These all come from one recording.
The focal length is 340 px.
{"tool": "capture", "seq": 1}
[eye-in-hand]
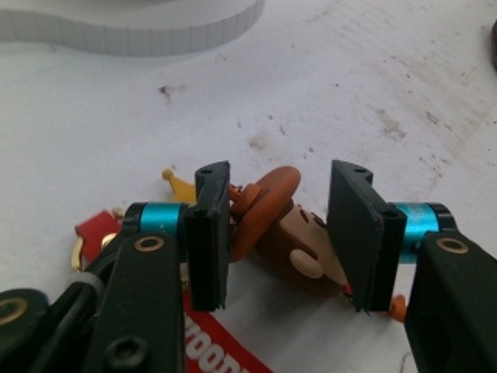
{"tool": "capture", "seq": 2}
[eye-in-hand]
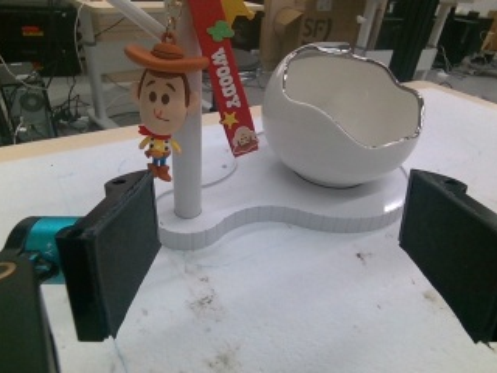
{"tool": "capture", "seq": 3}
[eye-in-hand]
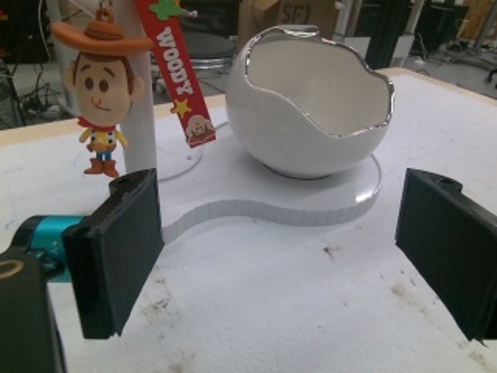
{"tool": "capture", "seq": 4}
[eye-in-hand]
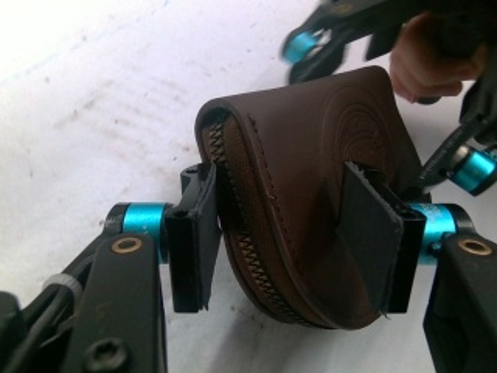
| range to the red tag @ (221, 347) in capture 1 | 0.10 metres |
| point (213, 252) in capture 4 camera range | 0.09 metres |
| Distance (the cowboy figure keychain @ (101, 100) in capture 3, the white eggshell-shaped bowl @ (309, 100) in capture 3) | 0.22 metres |
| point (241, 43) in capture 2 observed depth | 2.66 metres |
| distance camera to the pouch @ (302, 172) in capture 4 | 0.10 metres |
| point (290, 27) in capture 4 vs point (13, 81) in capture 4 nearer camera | point (13, 81) in capture 4 |
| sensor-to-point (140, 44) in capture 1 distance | 0.17 metres |
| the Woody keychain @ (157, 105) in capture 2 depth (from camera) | 0.17 metres |
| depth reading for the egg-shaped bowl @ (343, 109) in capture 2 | 0.34 metres |
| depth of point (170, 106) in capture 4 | 0.19 metres |
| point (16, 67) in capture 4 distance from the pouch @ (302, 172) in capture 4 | 0.17 metres |
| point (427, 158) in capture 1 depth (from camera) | 0.17 metres |
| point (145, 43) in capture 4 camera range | 0.23 metres |
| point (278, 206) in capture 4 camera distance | 0.09 metres |
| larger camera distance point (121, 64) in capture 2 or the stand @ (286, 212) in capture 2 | point (121, 64) in capture 2 |
